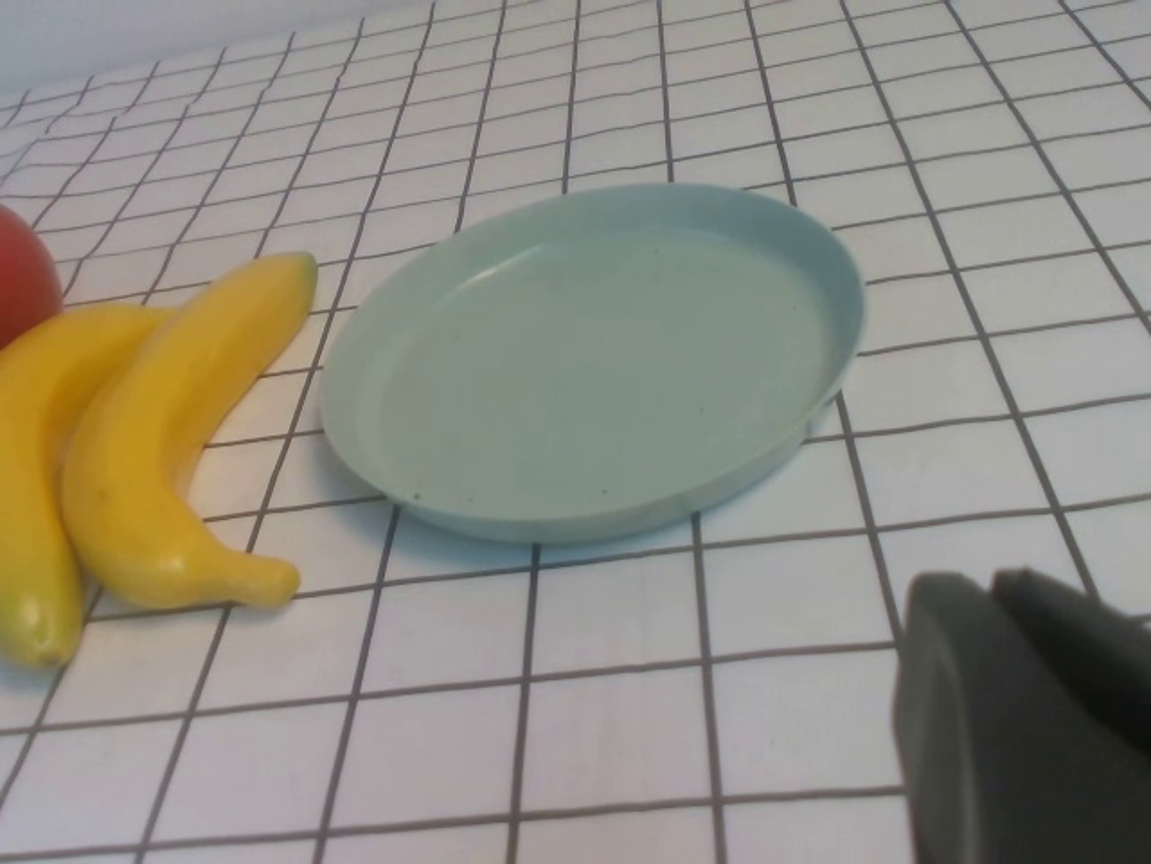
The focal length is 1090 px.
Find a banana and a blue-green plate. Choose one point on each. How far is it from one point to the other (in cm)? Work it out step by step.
Banana: pixel (141, 540), depth ≈ 33.9 cm
Blue-green plate: pixel (601, 360), depth ≈ 40.7 cm
Gap across the image ≈ 15.7 cm
Depth gap = 40.7 − 33.9 = 6.8 cm
Distance = √(gap across the image² + depth gap²) = √(15.7² + 6.8²) = 17.1 cm
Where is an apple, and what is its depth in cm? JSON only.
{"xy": [29, 283], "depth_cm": 45.1}
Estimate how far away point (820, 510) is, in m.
0.332
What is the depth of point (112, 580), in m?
0.342
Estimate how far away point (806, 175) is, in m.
0.486
